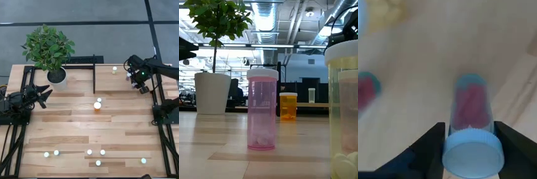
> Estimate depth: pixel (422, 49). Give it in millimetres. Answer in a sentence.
Pixel (422, 49) is at a depth of 135mm.
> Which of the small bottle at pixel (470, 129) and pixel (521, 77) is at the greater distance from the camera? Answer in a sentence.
Of the two, the small bottle at pixel (470, 129) and pixel (521, 77), the farther is pixel (521, 77).
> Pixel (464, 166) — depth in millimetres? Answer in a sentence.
The depth of pixel (464, 166) is 84mm.
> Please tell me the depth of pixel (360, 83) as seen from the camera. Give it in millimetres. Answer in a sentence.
In camera coordinates, pixel (360, 83) has a depth of 132mm.
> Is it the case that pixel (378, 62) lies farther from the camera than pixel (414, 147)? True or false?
true
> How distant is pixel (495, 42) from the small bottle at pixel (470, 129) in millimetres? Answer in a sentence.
The distance separating the small bottle at pixel (470, 129) and pixel (495, 42) is roughly 70mm.
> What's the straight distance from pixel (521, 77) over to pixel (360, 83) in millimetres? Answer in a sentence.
The estimated distance from pixel (360, 83) to pixel (521, 77) is 134mm.
